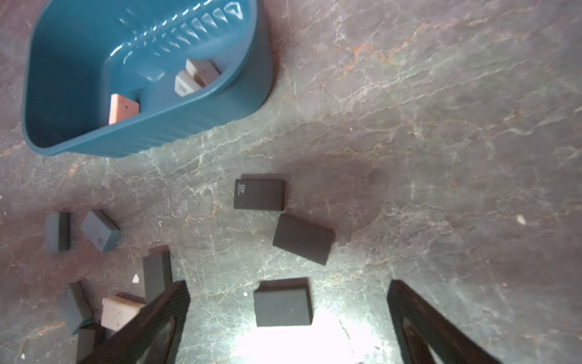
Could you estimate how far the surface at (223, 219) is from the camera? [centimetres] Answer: 19.3 centimetres.
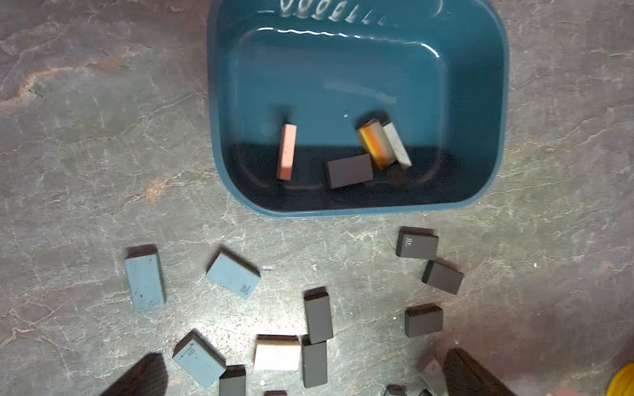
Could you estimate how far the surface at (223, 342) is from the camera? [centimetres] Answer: 27.1 centimetres.
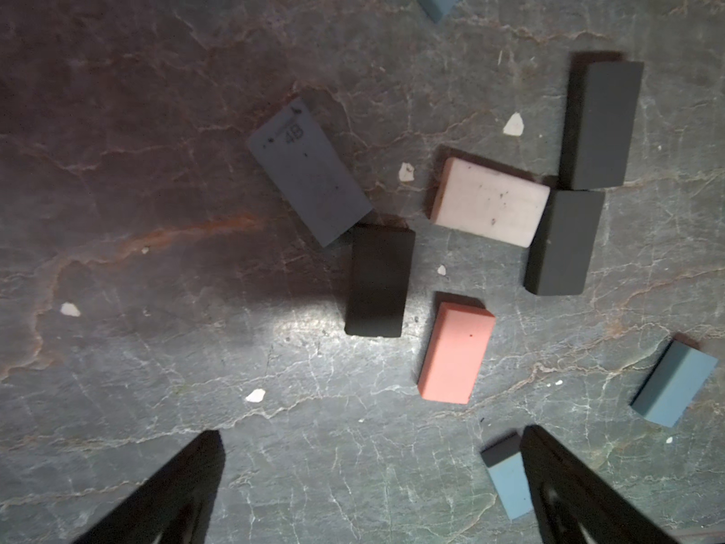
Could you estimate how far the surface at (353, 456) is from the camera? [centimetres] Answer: 16.2 centimetres.
